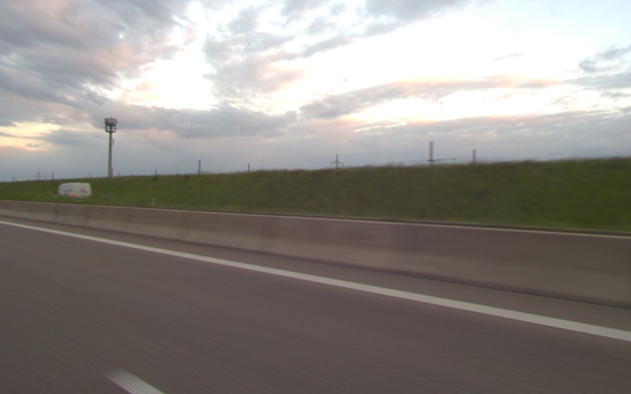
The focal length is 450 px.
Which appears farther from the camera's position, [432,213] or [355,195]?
[355,195]

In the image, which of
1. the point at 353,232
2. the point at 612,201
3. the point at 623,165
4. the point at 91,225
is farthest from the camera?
the point at 623,165

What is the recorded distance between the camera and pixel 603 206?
24.1 metres

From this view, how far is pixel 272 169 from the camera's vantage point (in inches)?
2076

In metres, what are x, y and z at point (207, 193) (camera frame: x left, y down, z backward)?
(12.70, -0.42, -53.93)

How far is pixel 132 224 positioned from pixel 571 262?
502 inches

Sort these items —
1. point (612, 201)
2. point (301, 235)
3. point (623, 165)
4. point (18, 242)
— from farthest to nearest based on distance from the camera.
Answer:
1. point (623, 165)
2. point (612, 201)
3. point (18, 242)
4. point (301, 235)

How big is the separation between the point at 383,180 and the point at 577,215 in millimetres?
16369

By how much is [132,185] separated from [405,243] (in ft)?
236

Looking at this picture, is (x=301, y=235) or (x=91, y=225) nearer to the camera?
(x=301, y=235)

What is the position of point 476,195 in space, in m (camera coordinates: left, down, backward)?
(-11.04, -0.10, -30.36)

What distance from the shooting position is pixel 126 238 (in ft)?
44.3

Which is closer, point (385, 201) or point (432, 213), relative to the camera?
point (432, 213)

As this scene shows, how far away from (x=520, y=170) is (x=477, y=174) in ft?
9.89

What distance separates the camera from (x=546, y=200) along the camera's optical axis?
26.7 meters

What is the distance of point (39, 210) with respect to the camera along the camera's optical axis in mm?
21474

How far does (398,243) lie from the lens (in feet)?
24.9

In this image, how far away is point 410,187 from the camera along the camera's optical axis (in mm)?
35133

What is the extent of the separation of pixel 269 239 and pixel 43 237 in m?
8.99

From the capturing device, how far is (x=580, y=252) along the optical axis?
568cm

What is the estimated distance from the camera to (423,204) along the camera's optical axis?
1257 inches

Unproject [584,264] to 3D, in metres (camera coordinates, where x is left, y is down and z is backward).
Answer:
(-3.46, 0.85, -5.66)

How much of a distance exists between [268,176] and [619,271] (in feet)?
151
